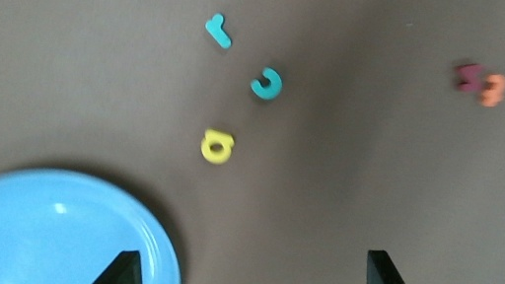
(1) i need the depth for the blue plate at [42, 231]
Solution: ~30.5cm
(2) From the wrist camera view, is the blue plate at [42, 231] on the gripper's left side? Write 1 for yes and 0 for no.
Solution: 1
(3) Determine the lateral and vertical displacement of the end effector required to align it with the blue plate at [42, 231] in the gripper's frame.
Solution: 18.0cm to the left, then 4.4cm down
